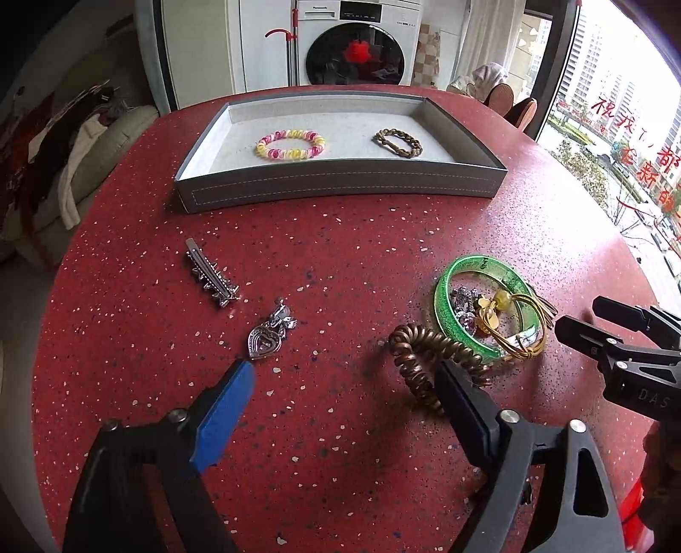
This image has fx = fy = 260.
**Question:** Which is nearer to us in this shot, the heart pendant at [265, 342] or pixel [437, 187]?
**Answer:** The heart pendant at [265, 342].

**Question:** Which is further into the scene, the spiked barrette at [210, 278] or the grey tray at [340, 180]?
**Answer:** The grey tray.

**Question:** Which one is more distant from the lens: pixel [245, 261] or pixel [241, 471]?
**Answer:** Pixel [245, 261].

